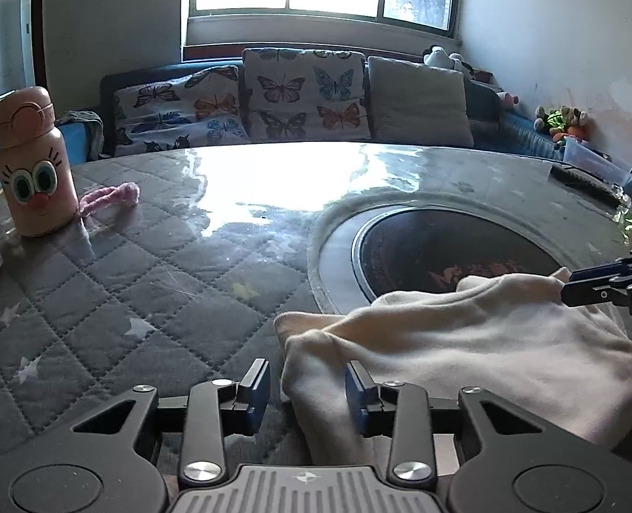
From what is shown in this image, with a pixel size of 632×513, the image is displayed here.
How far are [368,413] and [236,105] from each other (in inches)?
66.86

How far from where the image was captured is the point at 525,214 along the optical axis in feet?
1.35

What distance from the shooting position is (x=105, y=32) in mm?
1347

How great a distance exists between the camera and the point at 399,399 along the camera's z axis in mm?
92

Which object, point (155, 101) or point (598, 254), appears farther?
point (155, 101)

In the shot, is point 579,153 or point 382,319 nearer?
point 382,319

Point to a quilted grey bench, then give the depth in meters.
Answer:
[122,280], 0.253 meters

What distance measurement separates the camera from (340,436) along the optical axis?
14.0cm

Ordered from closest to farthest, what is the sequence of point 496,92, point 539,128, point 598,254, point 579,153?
point 598,254, point 579,153, point 539,128, point 496,92

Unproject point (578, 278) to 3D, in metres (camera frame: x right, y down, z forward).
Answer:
(0.206, 0.014, 0.228)

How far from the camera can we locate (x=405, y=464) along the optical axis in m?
0.06

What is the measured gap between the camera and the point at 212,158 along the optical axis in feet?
1.55

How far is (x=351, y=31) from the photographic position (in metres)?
2.23

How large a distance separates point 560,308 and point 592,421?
0.12m

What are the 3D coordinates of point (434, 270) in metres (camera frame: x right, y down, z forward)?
(0.101, 0.011, 0.295)

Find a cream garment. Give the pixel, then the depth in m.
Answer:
(474, 341), 0.202 m

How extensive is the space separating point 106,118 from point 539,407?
1.83 meters

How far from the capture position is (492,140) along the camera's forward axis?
1.95m

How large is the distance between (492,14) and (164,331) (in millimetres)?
2902
